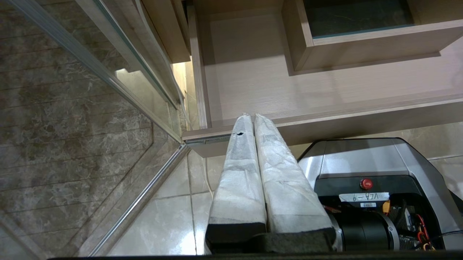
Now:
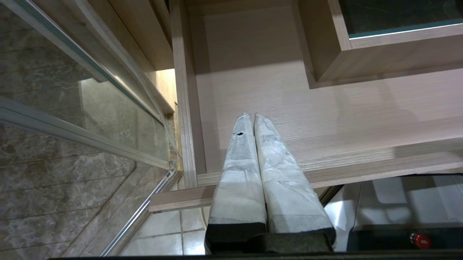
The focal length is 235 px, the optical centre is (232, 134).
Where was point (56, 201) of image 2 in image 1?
[89, 169]
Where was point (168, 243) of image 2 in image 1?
[180, 203]
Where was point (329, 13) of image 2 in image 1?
[299, 21]
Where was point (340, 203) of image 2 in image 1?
[311, 158]
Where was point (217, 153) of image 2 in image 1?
[220, 124]
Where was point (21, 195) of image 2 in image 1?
[61, 164]
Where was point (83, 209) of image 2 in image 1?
[111, 175]
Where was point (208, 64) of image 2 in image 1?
[213, 57]
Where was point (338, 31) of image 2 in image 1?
[305, 33]
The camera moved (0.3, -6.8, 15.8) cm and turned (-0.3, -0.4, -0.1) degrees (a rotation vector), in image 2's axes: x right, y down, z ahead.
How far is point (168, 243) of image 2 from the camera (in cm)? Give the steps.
Match in image 1: (180, 203)
Lens distortion: small
Without the rotation = (180, 203) rotated by (0.3, 0.4, 0.1) degrees = (182, 201)
Parallax in y = 201 − 243 = -42 px
Pixels from centre = 201 − 134 = 67 px
Depth = (focal length × move down − pixels from centre × move ahead) / parallax = (235 × (-6.8) − 67 × 15.8) / (-42) = (-1598 − 1058.6) / (-42) = -2656.6 / (-42) = 63.3 cm
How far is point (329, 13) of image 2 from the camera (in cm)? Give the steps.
Match in image 1: (299, 21)
Lens distortion: small
Without the rotation = (299, 21) rotated by (0.3, 0.4, 0.1) degrees = (301, 19)
Parallax in x = 301 − 329 = -28 px
Pixels from centre = 301 − 232 = 69 px
Depth = (focal length × move right − pixels from centre × move ahead) / parallax = (235 × 0.3 − 69 × 15.8) / (-28) = (70.5 − 1090.2) / (-28) = -1019.7 / (-28) = 36.4 cm
